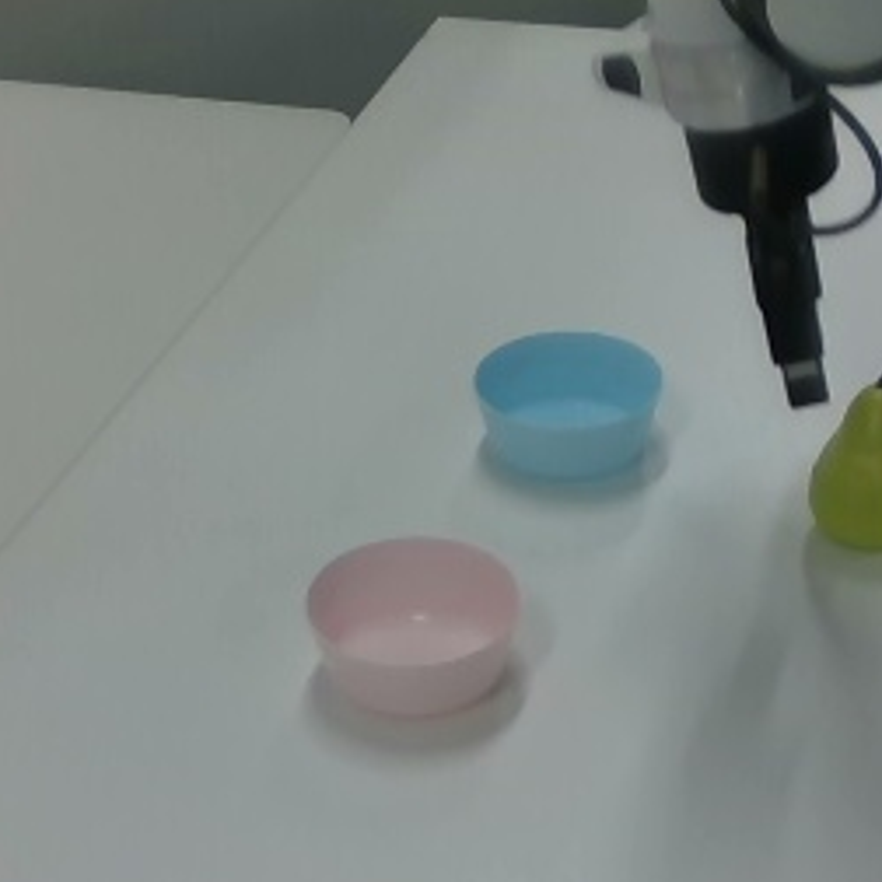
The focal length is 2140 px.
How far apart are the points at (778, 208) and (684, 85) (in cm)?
8.4
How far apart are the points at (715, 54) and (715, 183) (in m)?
0.081
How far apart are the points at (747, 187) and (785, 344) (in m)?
0.085
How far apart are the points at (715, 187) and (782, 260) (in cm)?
5.4
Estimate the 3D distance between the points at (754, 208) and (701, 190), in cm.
3.4
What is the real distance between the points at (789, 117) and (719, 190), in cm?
5.1
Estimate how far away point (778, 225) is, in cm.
111.1
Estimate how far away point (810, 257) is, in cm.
113.1
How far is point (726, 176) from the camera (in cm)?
110.2
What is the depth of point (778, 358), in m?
1.119
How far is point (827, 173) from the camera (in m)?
1.107
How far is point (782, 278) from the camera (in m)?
1.096
